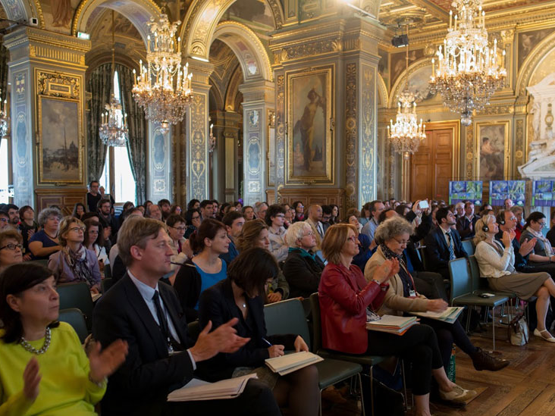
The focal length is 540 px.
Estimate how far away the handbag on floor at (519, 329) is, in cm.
534.0
